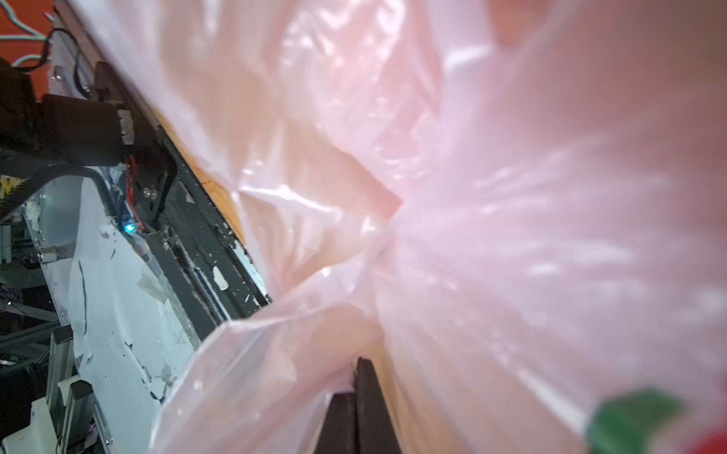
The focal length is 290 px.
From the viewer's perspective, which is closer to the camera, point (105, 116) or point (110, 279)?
point (105, 116)

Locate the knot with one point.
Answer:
(393, 228)

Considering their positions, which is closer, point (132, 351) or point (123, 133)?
point (123, 133)

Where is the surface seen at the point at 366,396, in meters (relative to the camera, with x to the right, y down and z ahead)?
(0.001, 0.041, 0.077)

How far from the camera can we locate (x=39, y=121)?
0.233 metres

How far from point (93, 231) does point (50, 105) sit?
23.7cm

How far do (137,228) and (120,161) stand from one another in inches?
2.75

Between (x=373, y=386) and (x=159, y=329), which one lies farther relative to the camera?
(x=159, y=329)

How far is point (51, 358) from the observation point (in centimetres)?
56.7

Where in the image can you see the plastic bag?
(557,228)

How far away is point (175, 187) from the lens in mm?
275

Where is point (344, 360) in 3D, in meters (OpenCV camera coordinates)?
(-0.008, 0.052, 0.124)

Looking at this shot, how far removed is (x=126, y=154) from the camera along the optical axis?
0.288 metres

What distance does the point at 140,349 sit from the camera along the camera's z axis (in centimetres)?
36.9

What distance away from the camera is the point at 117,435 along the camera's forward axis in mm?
460

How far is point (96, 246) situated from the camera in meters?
0.416

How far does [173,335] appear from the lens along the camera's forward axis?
0.312 metres

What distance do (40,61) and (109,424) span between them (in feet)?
1.827

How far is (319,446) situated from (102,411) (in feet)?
2.169
